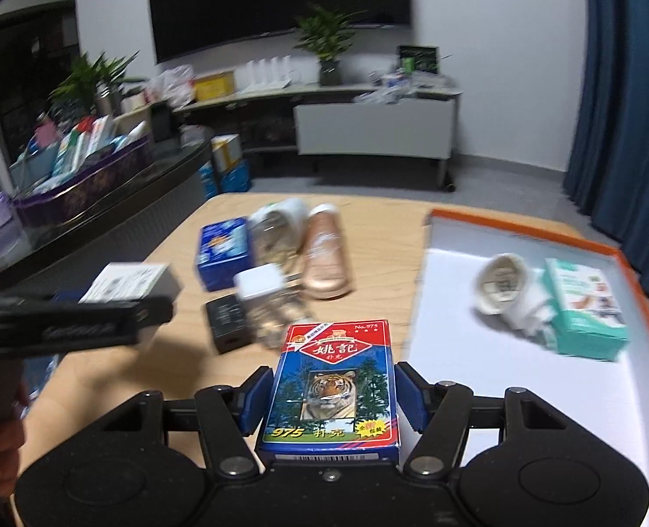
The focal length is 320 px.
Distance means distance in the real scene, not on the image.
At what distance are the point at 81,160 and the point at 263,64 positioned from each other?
123.2 centimetres

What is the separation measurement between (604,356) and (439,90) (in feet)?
4.173

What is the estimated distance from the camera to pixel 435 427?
0.067m

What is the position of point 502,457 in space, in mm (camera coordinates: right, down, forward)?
(36, 38, 49)

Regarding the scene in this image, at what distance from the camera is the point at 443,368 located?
21.9 centimetres

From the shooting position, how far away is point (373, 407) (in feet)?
0.364

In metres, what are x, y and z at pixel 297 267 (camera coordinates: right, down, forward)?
(-0.028, 0.004, 0.334)

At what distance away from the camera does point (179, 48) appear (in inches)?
54.65

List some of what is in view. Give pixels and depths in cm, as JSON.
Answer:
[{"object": "orange-rimmed tray", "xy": [547, 244], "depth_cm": 28.2}, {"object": "tiger-print card pack", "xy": [333, 384], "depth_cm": 12.5}]

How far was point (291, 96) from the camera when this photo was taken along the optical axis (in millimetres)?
1247

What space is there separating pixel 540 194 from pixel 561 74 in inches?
26.63

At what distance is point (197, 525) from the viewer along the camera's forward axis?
0.117ft

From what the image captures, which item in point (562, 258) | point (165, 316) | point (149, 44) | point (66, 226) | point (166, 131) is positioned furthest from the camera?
point (149, 44)

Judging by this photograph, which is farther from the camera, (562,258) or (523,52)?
(523,52)

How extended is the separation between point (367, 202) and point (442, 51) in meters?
1.351

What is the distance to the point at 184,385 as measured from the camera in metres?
0.223

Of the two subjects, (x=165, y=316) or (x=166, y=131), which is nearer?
(x=165, y=316)

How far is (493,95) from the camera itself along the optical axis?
131.8 cm
